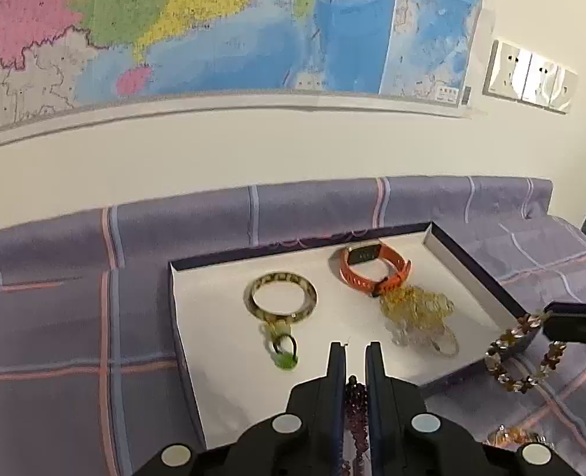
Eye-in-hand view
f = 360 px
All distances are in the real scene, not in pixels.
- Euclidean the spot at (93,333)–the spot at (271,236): 9.2 in
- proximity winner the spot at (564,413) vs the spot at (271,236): the spot at (564,413)
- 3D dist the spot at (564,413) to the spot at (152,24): 20.4 in
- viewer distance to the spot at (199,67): 12.9 in
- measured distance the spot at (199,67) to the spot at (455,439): 14.4 in
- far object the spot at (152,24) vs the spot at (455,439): the spot at (152,24)
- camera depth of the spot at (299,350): 10.9 in
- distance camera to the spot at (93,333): 10.6 in
